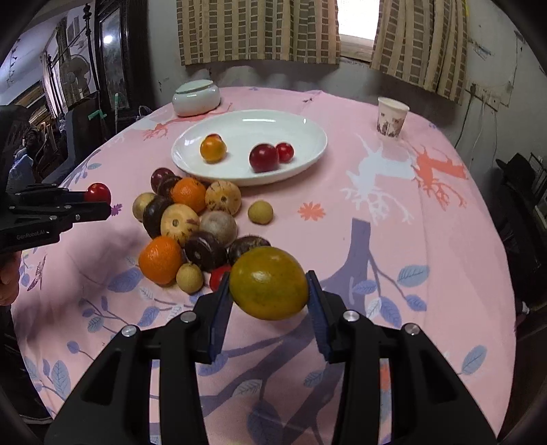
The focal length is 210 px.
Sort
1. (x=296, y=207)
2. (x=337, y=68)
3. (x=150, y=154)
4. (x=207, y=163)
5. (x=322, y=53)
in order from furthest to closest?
(x=337, y=68)
(x=322, y=53)
(x=150, y=154)
(x=207, y=163)
(x=296, y=207)

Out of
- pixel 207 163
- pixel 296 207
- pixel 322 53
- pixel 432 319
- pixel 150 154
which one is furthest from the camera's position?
pixel 322 53

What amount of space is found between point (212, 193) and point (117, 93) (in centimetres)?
168.0

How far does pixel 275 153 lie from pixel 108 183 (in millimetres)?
316

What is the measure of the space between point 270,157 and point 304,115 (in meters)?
0.247

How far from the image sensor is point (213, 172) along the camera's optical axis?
29.7cm

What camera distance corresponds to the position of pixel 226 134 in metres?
0.382

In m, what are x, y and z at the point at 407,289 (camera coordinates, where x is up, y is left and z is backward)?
(-0.067, -0.141, -0.176)

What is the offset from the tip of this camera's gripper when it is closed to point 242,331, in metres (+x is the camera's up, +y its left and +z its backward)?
(-0.055, 0.025, -0.031)

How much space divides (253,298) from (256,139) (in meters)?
0.329

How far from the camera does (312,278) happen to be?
107mm

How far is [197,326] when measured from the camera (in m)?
0.072

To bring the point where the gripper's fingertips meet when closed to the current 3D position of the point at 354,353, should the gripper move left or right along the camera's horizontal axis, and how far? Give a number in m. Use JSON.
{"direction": "right", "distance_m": 0.026}

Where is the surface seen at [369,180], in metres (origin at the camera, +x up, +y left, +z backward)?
(0.065, -0.148, -0.288)

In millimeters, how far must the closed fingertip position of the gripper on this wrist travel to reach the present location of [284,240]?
97

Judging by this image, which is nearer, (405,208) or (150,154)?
(405,208)

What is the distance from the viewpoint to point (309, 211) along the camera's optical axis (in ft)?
0.821

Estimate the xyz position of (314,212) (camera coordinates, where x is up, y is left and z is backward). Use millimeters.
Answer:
(14, -53, -250)

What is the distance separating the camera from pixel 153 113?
1.728 feet

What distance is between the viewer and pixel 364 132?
39.2cm

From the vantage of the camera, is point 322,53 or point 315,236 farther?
point 322,53

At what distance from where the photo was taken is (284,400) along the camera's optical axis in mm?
119

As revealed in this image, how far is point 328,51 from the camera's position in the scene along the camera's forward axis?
706 millimetres

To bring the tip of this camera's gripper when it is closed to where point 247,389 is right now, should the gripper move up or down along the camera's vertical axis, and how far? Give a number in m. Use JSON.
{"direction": "down", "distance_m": 0.094}

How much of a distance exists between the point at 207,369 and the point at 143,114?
148.3 cm

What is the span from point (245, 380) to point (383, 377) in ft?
0.370
